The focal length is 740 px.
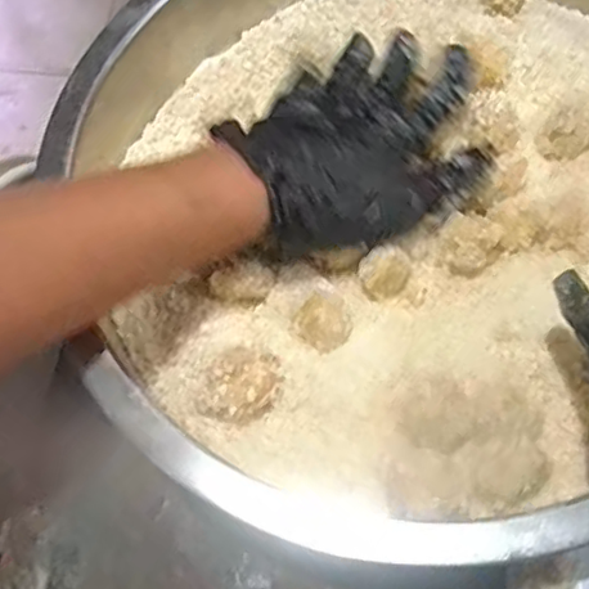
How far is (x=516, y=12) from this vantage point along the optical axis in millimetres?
457

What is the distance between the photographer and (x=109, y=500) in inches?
15.10

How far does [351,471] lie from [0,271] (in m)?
0.168

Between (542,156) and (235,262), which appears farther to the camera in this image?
(542,156)

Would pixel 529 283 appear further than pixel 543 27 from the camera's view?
No

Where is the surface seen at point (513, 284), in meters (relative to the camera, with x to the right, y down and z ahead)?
(0.113, -0.005, 0.371)

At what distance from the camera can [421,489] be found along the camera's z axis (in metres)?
0.312

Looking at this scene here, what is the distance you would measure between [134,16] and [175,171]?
14.7 centimetres

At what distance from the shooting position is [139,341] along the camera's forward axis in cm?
38.3

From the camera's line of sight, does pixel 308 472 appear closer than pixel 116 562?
Yes

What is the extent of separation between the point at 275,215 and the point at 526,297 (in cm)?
13.5

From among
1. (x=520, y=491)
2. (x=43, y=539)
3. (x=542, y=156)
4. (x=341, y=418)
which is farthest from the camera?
(x=542, y=156)

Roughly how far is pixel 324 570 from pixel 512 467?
0.109 metres

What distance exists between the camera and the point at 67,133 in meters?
0.398

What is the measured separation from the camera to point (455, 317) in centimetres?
36.9

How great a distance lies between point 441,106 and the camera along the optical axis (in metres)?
0.401

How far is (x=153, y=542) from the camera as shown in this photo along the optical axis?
1.230ft

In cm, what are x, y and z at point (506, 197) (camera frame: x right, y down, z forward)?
(11.2, -5.1, 38.5)

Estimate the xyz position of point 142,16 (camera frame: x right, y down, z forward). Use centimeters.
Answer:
(-8.1, -15.1, 42.2)

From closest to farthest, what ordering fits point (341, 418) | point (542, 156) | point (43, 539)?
point (341, 418) → point (43, 539) → point (542, 156)

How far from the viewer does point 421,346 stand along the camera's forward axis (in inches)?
14.11

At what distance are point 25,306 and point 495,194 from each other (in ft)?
0.765

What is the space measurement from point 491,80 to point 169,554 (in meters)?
0.316
